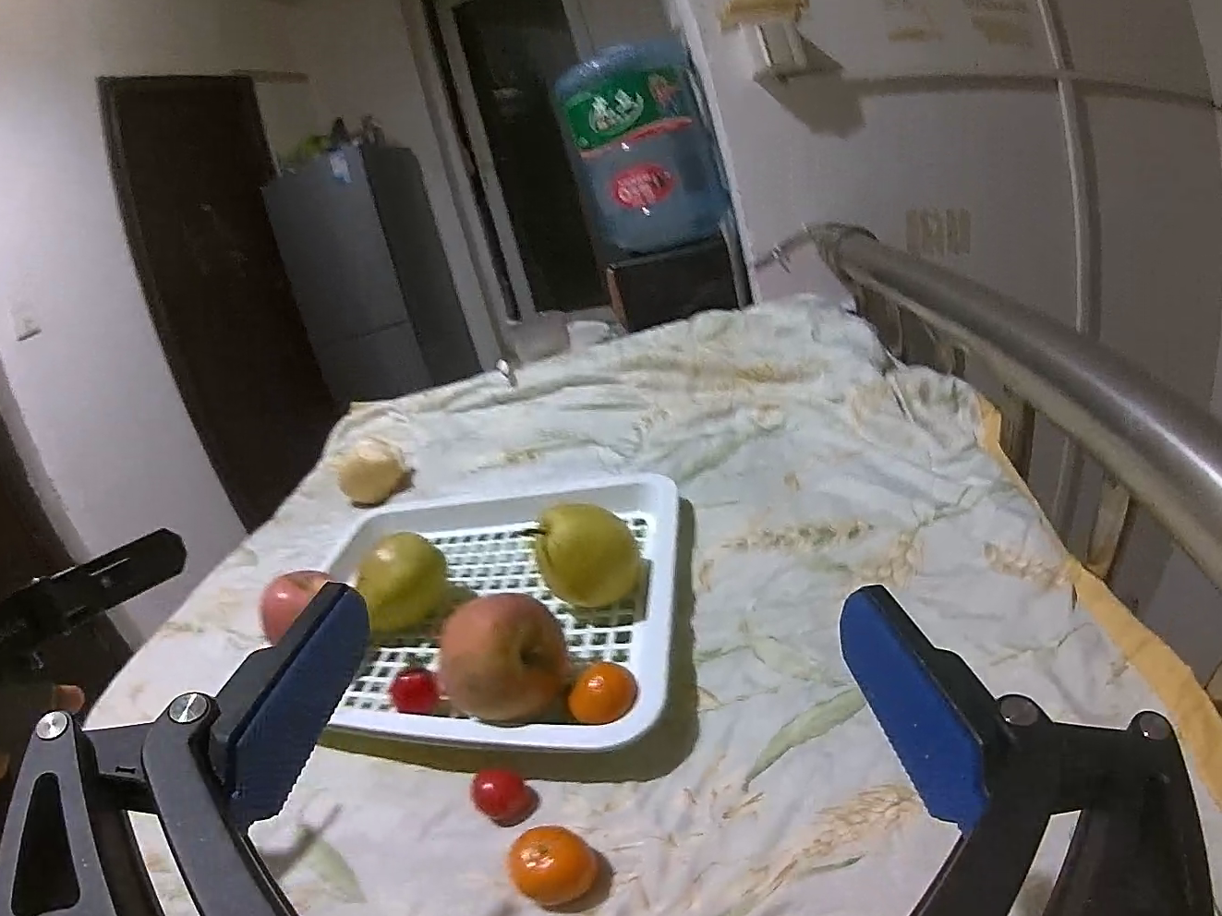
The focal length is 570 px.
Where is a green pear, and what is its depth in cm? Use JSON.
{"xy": [590, 551], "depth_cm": 34.9}
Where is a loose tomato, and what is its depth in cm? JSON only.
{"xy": [502, 794], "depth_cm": 24.4}
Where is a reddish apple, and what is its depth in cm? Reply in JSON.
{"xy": [502, 656], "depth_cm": 27.2}
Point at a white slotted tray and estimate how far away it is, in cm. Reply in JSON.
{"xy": [658, 594], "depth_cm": 34.4}
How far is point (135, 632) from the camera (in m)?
1.192
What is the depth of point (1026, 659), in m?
0.225
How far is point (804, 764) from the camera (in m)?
0.232
